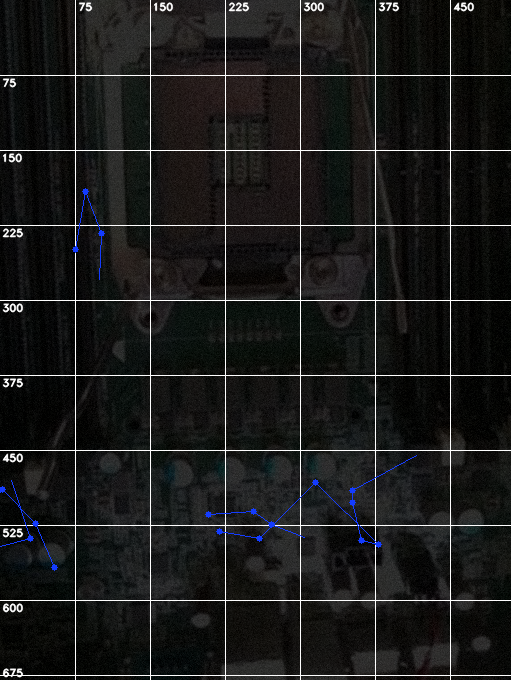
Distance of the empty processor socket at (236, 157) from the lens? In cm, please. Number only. 20.1
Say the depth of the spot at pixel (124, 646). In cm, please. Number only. 23.0
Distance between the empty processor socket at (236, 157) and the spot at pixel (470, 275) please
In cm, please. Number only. 7.8
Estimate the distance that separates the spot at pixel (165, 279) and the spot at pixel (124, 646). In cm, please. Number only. 11.5
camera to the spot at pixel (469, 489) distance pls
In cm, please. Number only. 22.2
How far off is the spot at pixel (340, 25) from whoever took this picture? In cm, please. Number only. 19.0
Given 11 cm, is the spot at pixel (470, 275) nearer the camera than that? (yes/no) no
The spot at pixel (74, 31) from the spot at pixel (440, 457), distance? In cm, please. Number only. 16.3
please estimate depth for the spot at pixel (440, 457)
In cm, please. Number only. 21.3
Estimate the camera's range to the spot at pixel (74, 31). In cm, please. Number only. 19.3
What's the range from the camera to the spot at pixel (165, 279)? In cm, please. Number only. 20.3
